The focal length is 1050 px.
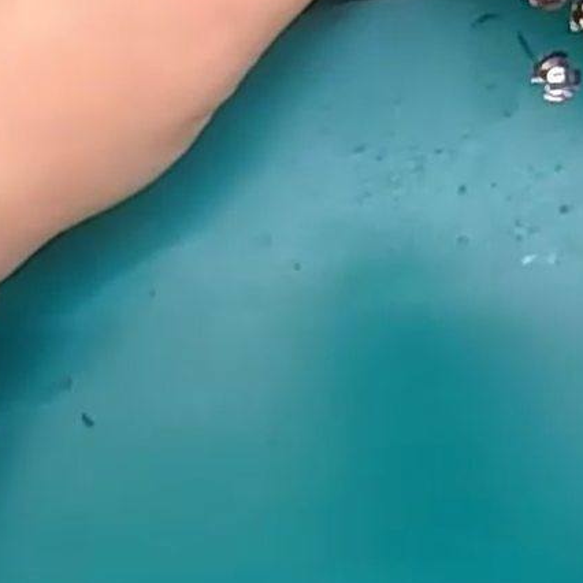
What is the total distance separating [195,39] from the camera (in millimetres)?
165

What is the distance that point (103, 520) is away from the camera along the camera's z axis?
23.7 cm

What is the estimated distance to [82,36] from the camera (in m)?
0.157

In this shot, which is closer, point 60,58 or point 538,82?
point 60,58

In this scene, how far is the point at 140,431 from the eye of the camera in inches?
9.20

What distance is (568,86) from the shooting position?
22.8cm

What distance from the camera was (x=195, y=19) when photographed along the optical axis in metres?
0.164

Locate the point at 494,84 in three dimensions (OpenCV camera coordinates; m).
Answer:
(0.045, -0.046, 0.229)

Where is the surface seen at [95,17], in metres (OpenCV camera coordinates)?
(-0.029, -0.040, 0.156)

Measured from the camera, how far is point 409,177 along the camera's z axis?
0.229 m

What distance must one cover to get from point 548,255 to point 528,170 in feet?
0.063

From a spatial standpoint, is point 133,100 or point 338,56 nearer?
point 133,100

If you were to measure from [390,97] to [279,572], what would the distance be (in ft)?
0.363

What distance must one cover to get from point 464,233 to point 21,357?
98 mm

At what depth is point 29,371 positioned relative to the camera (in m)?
0.224

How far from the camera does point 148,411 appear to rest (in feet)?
0.763

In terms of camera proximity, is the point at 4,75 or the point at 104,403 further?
the point at 104,403

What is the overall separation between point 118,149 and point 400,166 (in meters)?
0.079

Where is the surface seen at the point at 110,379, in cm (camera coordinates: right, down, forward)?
(-3.9, 1.9, 22.9)

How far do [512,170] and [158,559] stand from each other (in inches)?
4.66

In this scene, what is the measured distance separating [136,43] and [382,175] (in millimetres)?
82
